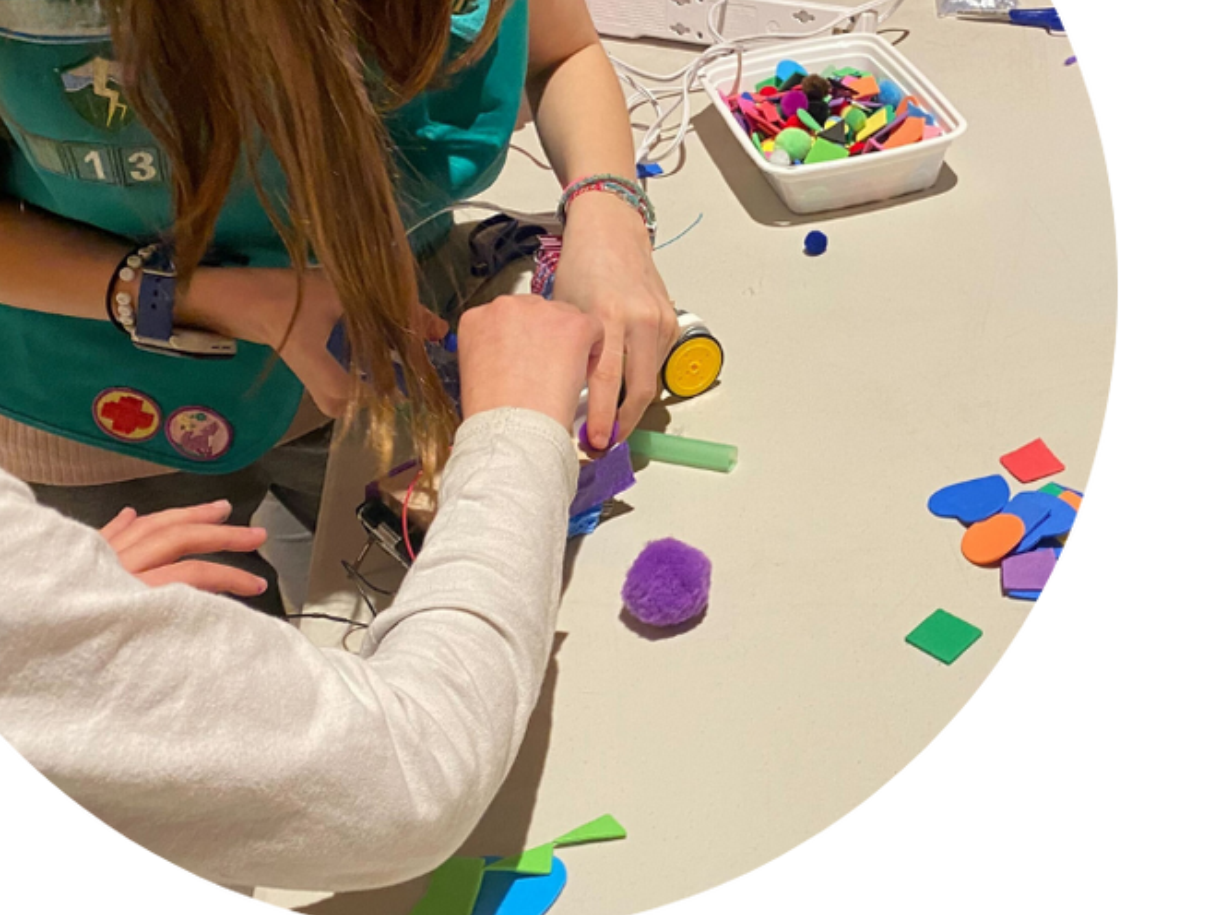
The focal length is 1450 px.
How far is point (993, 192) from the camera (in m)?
0.981
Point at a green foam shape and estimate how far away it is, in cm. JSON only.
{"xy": [545, 853], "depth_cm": 71.4}
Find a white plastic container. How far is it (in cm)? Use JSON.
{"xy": [849, 168], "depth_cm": 96.0}
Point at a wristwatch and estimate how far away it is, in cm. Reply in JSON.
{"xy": [163, 314], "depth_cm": 81.5}
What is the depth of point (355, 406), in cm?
81.4
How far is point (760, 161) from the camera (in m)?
0.974
